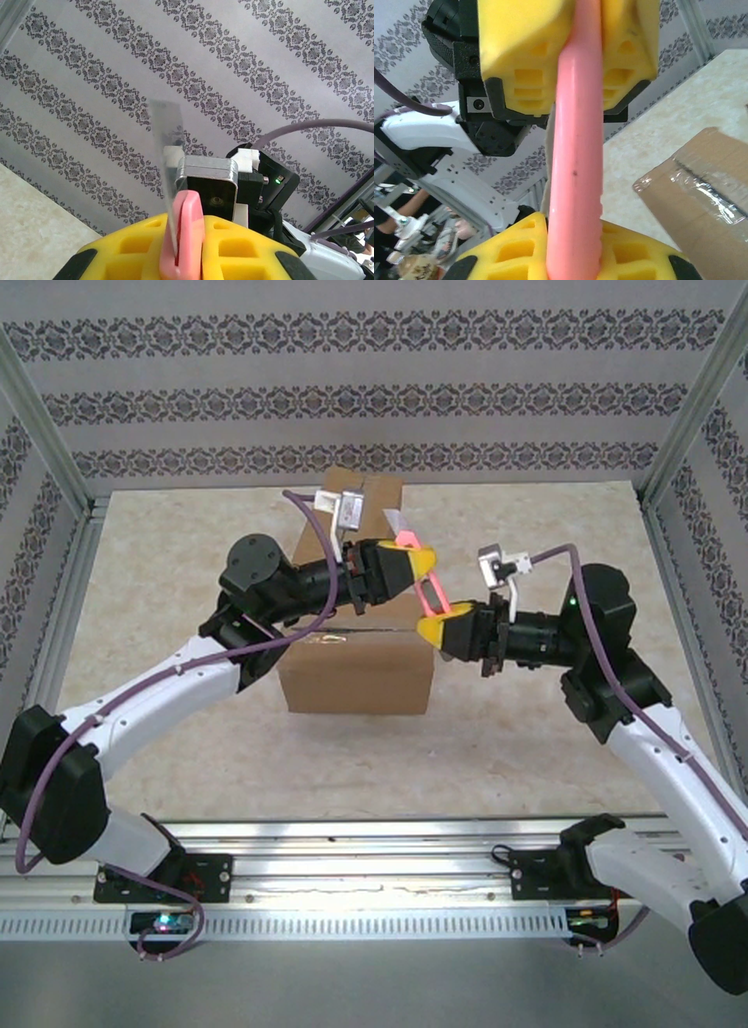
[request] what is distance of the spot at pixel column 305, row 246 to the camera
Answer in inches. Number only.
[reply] 12.0
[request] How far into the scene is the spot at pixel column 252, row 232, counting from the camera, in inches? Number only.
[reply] 2.9
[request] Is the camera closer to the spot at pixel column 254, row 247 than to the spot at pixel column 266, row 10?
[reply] Yes.
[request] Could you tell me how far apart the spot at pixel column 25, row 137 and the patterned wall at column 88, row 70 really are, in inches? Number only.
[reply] 10.6
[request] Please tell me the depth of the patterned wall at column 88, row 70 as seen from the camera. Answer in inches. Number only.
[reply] 24.1
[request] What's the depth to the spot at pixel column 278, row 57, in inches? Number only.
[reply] 23.4
